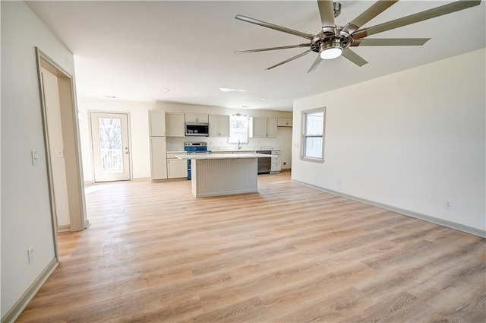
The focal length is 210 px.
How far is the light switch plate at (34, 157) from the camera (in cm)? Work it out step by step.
Edges: (34, 150), (34, 165)
Actual size ≈ 12.7 cm
Size in the image = 165 − 150 = 15 px
Distance from the camera = focal length × actual size / size in the image = 210 × 12.7 / 15 = 177.8 cm
